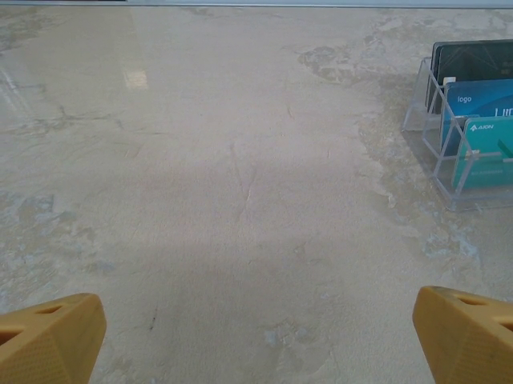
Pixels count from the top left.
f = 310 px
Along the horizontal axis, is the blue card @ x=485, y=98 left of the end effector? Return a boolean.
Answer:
False
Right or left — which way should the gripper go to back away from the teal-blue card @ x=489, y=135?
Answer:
Left
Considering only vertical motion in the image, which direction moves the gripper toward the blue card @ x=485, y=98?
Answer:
Up
